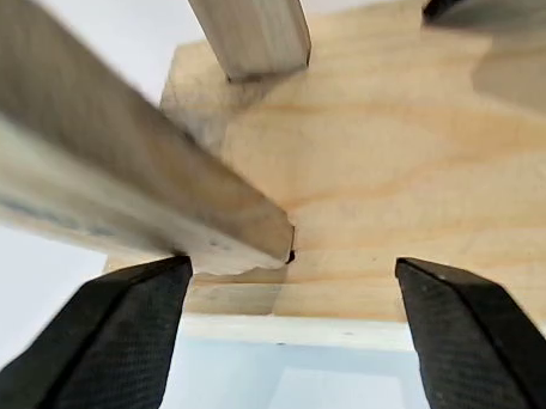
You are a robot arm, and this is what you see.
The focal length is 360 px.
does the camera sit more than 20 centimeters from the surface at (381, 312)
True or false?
False
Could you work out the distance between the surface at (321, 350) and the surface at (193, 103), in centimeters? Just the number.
11.8
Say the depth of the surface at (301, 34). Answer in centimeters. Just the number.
15.0
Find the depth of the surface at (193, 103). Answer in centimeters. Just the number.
16.8
